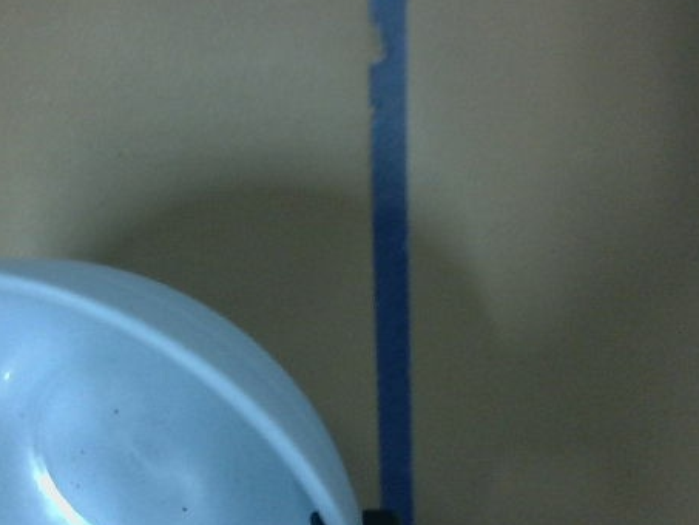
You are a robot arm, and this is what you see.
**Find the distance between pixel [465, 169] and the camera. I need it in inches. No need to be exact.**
8 inches.

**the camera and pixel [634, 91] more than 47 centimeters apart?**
No.

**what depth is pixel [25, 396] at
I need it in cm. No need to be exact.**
17 centimeters.

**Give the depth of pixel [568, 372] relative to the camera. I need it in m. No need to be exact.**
Estimated at 0.21 meters.

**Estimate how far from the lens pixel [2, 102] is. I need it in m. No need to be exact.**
0.21 meters or so.

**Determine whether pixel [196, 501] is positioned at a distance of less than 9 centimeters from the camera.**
No.

